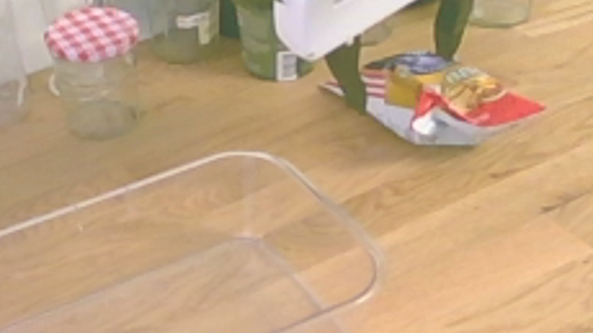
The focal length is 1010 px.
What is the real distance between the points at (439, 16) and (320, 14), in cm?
15.8
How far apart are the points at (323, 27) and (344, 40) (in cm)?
2.9
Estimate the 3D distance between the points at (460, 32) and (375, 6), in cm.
12.0
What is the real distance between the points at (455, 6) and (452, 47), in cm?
4.4
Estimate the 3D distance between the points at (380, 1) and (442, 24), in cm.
11.4
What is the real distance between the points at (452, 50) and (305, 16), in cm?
18.4
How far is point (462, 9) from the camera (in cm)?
76.5
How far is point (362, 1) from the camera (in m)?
0.69
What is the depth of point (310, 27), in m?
0.67
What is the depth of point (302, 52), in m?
0.69
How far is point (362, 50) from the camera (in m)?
0.73
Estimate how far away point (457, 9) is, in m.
0.76
